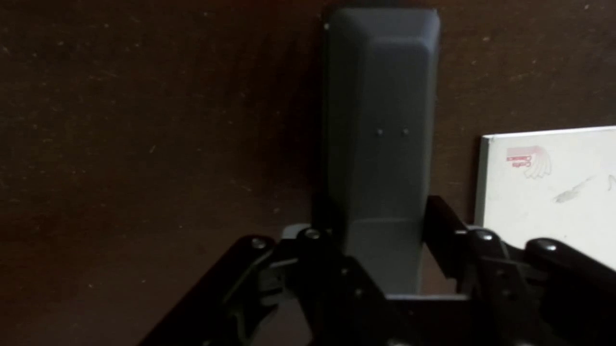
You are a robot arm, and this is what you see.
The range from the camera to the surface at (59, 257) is 19 cm.
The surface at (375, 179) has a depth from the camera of 14 cm.
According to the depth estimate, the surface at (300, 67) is 17 cm from the camera.
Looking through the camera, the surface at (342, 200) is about 15 cm away.
